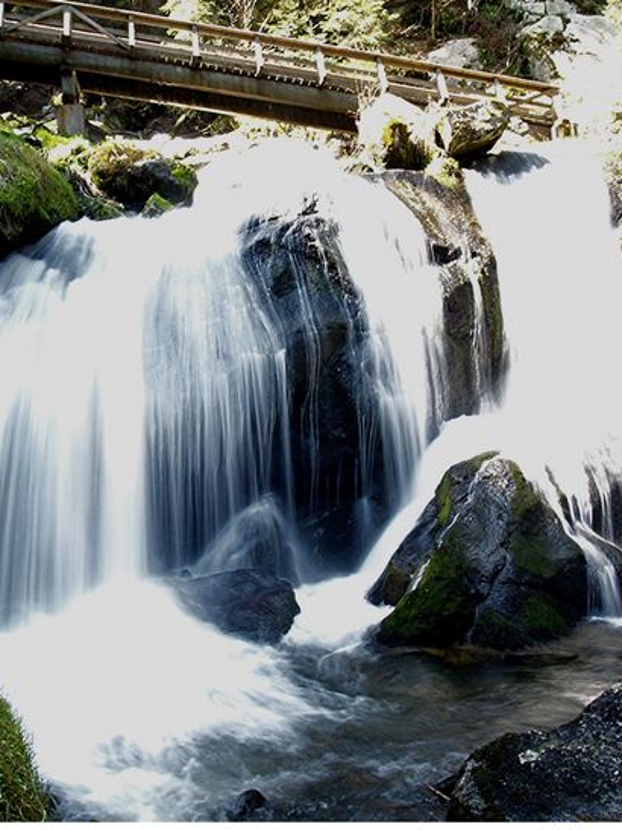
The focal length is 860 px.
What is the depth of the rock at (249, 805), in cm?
337.5
